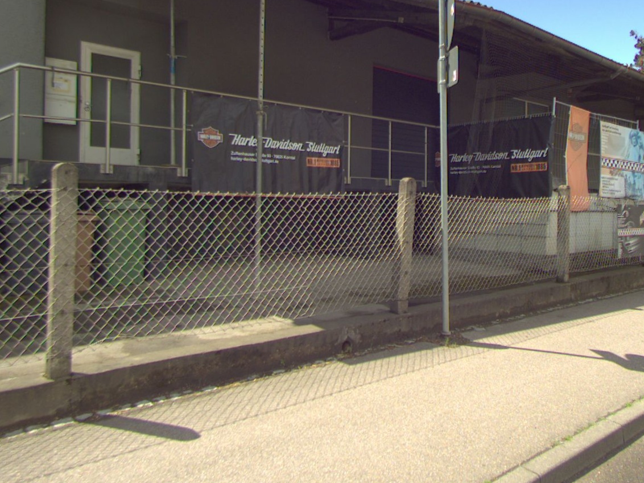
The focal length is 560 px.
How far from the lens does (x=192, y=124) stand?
25.5ft

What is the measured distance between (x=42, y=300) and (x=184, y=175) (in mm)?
2375

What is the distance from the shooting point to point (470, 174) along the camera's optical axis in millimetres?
9887

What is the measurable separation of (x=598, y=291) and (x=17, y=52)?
8.77 m

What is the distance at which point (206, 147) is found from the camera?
26.0 feet

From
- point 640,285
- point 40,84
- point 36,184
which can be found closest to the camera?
point 36,184

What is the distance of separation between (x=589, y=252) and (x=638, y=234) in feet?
4.77

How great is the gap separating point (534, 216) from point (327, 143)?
146 inches

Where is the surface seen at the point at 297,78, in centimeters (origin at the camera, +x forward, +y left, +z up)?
(1082, 47, 305)

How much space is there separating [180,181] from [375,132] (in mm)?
5948

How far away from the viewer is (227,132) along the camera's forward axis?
811cm

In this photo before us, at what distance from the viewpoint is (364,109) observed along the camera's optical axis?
11942 millimetres

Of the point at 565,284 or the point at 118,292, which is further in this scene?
the point at 565,284

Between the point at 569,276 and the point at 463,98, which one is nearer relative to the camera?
the point at 569,276

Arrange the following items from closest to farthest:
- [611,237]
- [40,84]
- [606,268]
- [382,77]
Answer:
1. [40,84]
2. [606,268]
3. [611,237]
4. [382,77]

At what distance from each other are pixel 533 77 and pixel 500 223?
315 inches

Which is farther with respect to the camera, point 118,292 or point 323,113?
point 323,113

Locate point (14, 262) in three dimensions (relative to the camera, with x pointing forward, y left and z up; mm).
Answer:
(6537, 3405, -209)

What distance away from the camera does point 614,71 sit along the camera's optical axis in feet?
38.4

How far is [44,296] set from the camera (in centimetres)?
652

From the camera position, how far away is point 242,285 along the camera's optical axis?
24.6 ft

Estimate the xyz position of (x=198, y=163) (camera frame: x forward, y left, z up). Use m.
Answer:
(7.88, 1.69, 1.05)

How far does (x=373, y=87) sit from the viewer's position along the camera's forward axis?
12.3 meters
